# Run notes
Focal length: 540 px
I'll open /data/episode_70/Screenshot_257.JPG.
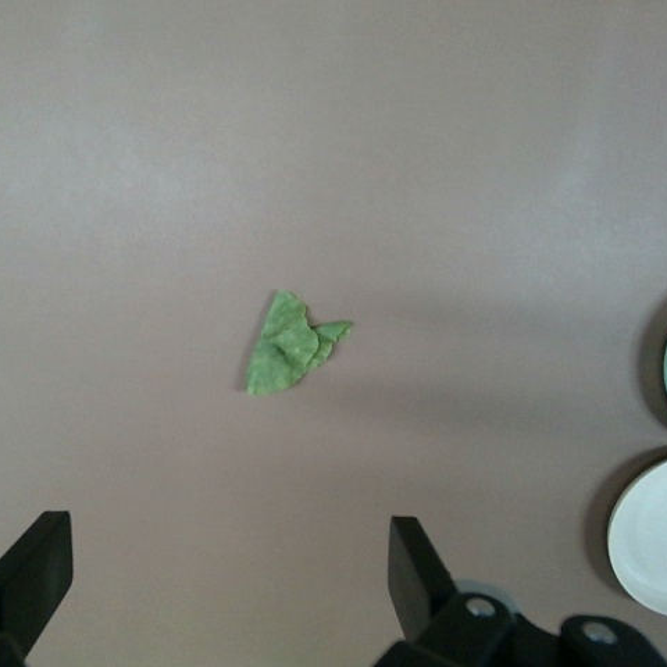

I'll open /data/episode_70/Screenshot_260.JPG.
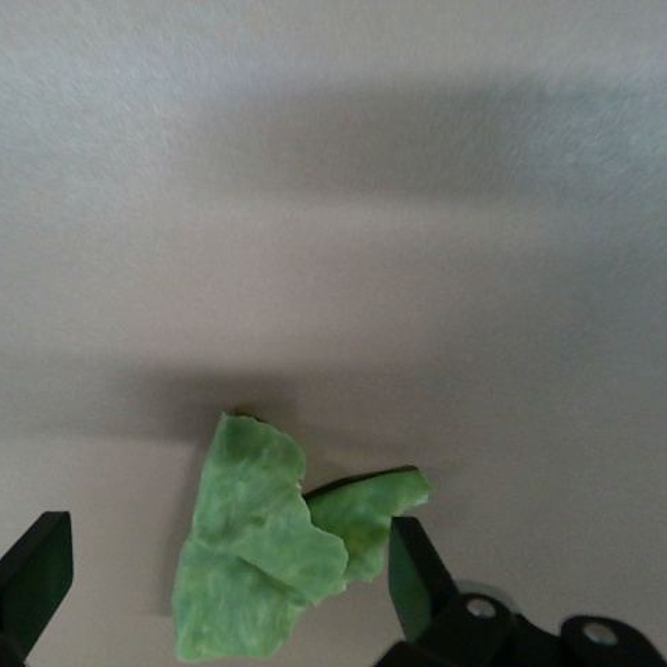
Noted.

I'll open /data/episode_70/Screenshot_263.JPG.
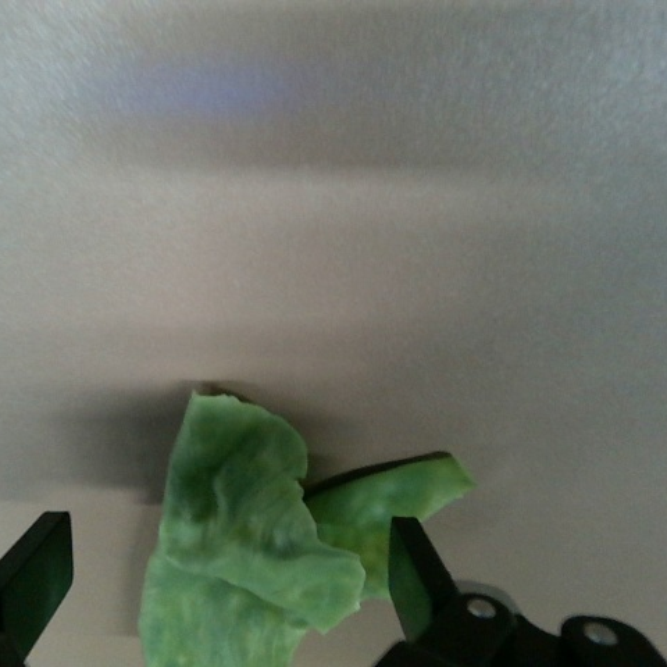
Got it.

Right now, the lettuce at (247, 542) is 1.3cm from the gripper tips.
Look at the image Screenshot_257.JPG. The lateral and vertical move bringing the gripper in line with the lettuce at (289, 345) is 3.5cm right and 2.1cm up.
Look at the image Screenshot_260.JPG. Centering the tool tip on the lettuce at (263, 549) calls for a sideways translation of 0.9cm right.
